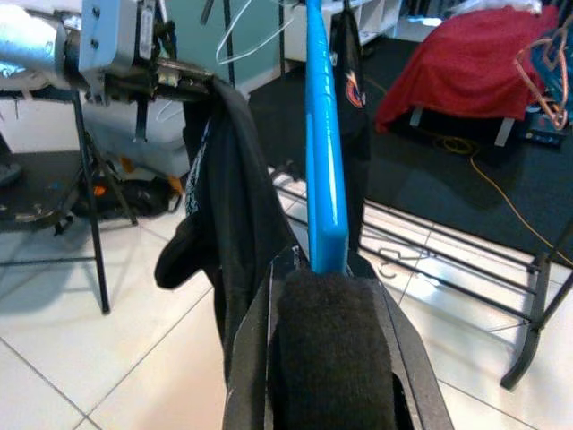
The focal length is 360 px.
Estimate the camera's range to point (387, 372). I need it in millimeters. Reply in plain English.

Estimated at 62 mm.

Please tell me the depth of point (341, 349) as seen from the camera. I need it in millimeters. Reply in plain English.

62 mm, roughly.

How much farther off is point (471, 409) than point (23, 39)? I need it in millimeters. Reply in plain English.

by 584 mm

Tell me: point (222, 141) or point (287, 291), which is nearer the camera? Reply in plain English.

Going with point (287, 291).

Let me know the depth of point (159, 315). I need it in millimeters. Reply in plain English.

Point (159, 315) sits about 1075 mm away.

